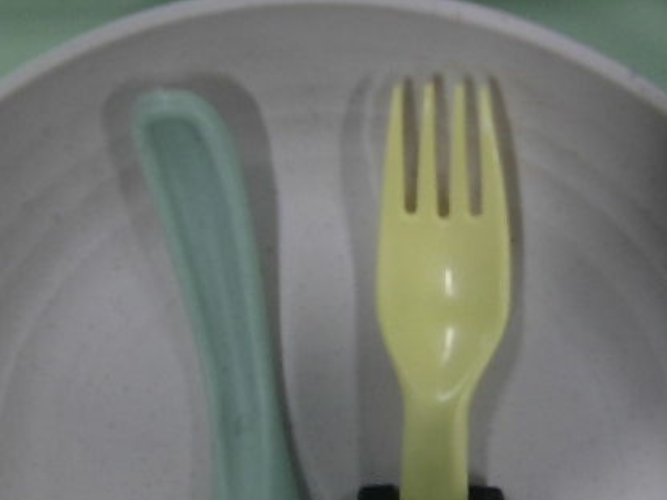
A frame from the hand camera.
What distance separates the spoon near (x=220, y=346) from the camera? ~145 millimetres
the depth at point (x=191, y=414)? ~151 millimetres
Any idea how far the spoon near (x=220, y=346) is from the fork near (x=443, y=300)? ~44 millimetres
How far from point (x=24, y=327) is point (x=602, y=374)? ~114 millimetres
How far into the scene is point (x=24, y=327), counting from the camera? ~147 millimetres
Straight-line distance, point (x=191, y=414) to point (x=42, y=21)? ~80 millimetres
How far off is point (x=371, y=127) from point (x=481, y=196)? ~24 millimetres
